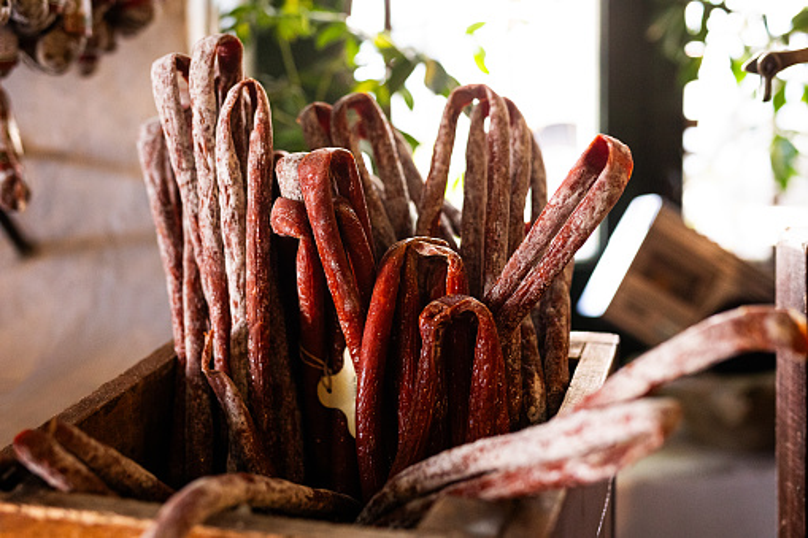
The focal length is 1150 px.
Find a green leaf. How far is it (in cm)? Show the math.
Position in the image: (783, 161)
Edge pixels: (781, 135), (784, 189)
Apparent size = √((784 − 781)² + (189 − 135)²) = 54 px
Real size ≈ 6.9 cm
Depth = focal length × real size / apparent size = 1150 × 6.9 / 54 = 146.9 cm
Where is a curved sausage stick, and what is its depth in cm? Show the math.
Position in the image: (189, 257)
Edge pixels: (173, 54), (202, 473)
Apparent size = √((202 − 173)² + (473 − 54)²) = 420 px
Real size ≈ 29.0 cm
Depth = focal length × real size / apparent size = 1150 × 29.0 / 420 = 79.4 cm
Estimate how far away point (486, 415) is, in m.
0.739
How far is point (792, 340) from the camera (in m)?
0.616
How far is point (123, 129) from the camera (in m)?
1.546
